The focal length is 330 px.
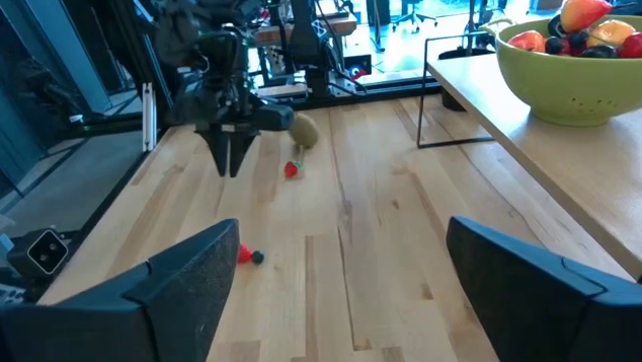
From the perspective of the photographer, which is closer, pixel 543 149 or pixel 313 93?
pixel 543 149

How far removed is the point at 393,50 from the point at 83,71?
311.0 centimetres

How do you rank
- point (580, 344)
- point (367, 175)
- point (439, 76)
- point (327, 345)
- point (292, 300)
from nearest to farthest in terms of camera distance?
point (580, 344) < point (327, 345) < point (292, 300) < point (439, 76) < point (367, 175)

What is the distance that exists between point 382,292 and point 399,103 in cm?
50.9

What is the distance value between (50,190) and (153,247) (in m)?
0.35

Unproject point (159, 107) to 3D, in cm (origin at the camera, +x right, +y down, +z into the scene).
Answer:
(-36.9, -16.7, 75.2)

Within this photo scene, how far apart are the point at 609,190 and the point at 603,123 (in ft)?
0.30

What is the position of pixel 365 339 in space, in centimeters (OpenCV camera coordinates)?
(4.2, 14.9, 31.1)

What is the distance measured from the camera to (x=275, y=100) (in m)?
0.79

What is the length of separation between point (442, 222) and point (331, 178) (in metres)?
0.18

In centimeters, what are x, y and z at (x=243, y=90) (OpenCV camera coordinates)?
(-10.3, -12.0, 44.0)

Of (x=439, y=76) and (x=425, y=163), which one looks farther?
(x=425, y=163)

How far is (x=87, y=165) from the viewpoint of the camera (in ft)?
2.26

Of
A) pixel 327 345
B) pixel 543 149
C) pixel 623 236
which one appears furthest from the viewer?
pixel 327 345

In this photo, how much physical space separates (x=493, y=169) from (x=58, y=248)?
623 mm

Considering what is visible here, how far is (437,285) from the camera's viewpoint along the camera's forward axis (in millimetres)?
350

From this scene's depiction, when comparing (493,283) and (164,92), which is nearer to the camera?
(493,283)

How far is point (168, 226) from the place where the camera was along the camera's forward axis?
0.48 metres

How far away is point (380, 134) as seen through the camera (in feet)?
2.10

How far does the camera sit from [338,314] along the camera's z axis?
1.098 ft

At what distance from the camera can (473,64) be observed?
0.46m

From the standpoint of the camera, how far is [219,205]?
1.664 ft

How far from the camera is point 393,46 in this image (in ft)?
11.82
